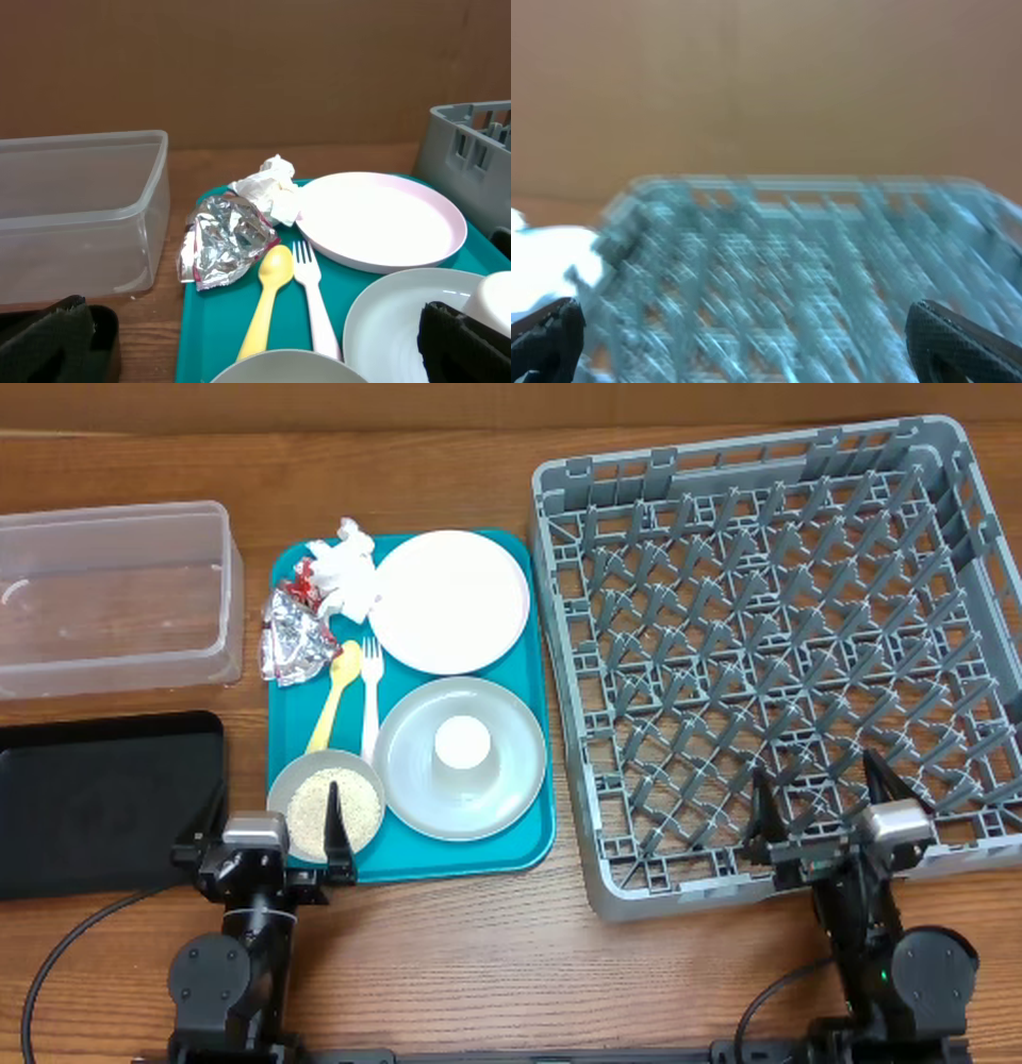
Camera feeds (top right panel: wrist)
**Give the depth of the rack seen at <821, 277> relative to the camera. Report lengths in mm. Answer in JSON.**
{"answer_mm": 443}

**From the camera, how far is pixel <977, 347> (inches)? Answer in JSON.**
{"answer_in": 2.8}

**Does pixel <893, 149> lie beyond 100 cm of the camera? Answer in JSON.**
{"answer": false}

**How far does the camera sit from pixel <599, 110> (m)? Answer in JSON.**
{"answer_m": 0.621}

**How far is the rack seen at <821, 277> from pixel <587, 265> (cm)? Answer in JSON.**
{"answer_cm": 27.3}

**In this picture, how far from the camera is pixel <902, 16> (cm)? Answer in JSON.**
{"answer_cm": 51.1}

